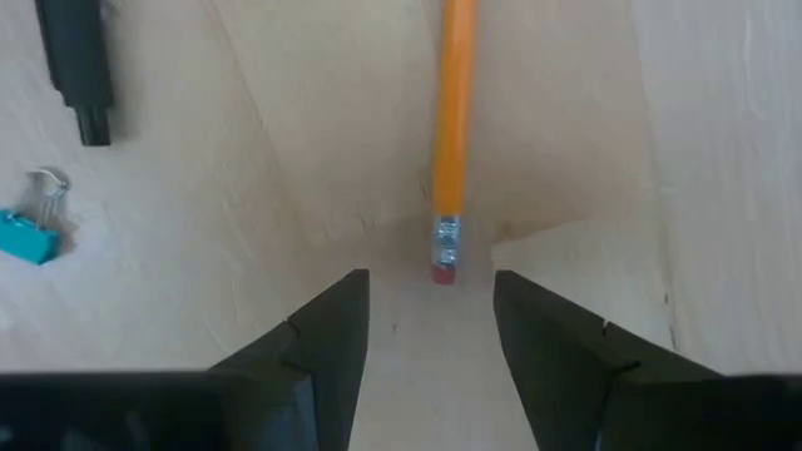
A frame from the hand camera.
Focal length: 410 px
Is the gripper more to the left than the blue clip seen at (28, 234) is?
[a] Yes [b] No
b
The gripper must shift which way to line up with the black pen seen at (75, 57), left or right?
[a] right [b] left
b
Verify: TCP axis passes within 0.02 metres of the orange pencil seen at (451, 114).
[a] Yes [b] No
b
